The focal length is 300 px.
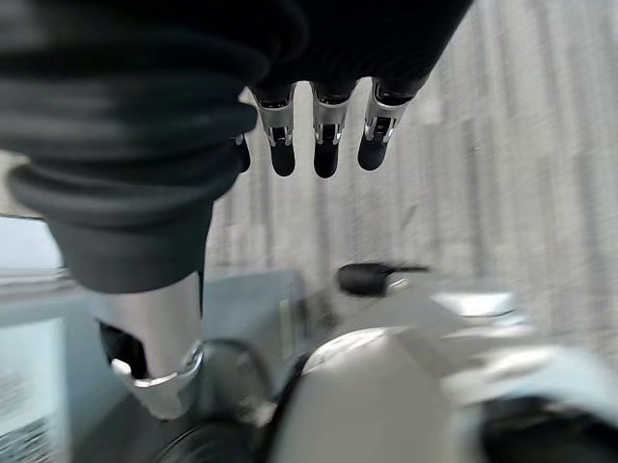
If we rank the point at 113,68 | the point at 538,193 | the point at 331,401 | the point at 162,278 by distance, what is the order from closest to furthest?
the point at 113,68 → the point at 162,278 → the point at 331,401 → the point at 538,193

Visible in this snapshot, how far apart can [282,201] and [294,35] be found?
22.38 inches

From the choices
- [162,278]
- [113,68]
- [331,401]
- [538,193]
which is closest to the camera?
[113,68]

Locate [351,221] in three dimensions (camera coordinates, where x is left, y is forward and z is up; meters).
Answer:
(-0.112, 0.603, 0.048)

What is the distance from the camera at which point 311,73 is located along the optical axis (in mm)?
84

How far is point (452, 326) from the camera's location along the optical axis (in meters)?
0.155

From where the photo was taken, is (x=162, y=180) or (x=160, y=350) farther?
(x=160, y=350)

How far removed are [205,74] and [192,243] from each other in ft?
0.111

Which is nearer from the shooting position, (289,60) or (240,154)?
(289,60)

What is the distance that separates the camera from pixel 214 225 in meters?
0.653

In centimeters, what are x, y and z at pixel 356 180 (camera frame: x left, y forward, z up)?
(-12.4, 61.0, 12.9)

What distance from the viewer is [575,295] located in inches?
21.43

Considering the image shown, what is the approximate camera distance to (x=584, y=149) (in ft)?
1.838

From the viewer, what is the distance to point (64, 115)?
4.2cm

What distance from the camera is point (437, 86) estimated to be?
609 millimetres

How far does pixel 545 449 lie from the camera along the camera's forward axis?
157mm

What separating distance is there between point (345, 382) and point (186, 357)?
0.098 meters

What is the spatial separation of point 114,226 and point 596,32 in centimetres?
89.5

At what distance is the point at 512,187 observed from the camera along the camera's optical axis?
57.5 centimetres

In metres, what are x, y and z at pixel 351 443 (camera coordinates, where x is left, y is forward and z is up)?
(-0.025, 0.135, -0.087)

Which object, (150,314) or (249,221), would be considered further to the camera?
(249,221)

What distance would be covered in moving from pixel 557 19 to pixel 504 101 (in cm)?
19.5

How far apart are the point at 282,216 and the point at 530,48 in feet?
1.903
